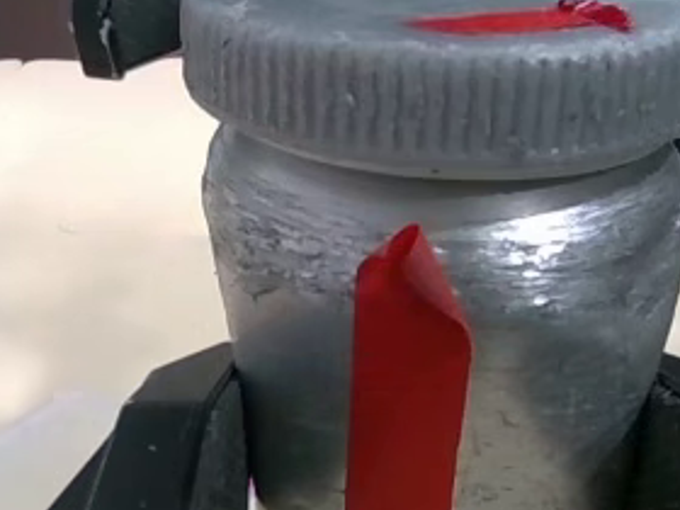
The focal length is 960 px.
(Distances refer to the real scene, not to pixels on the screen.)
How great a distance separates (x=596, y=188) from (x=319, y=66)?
0.023 m

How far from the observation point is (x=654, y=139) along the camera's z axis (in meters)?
0.071

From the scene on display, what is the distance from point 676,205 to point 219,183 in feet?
0.125

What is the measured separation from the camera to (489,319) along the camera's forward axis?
0.072 meters

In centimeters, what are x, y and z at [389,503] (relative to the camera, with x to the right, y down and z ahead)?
(0.4, 2.1, 8.0)

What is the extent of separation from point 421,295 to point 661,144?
22 millimetres

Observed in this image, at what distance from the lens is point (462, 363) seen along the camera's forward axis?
2.90 inches

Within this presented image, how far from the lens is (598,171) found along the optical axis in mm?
72

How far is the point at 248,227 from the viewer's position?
0.079 metres

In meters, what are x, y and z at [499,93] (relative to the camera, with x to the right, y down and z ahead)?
(0.011, -0.011, 0.066)

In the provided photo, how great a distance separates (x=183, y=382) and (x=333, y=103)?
0.031 m

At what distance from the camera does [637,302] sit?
76 millimetres

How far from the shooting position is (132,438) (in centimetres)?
7.6

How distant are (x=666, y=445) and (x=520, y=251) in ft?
0.081

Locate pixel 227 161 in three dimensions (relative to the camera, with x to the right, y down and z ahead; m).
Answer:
(-0.009, -0.008, 0.082)

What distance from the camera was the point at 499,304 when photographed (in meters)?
0.072

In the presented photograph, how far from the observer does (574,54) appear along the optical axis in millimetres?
66
